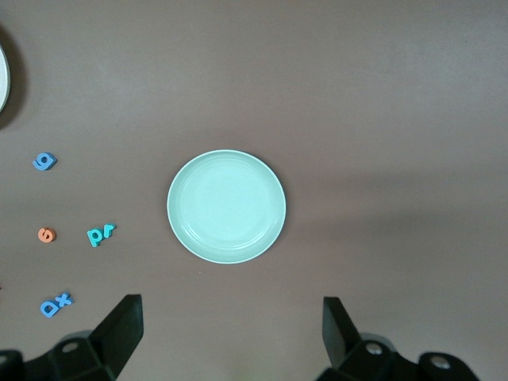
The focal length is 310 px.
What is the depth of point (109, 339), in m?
0.116
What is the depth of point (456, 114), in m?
0.502
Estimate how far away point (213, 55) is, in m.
0.483
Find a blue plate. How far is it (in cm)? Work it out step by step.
Position in the image: (226, 200)
Endpoints: (167, 206), (285, 206)
Size in the image = 285 - 167 = 118 px
Actual size ≈ 19.8 cm
Depth = focal length * actual size / size in the image = 310 * 19.8 / 118 = 52.0 cm
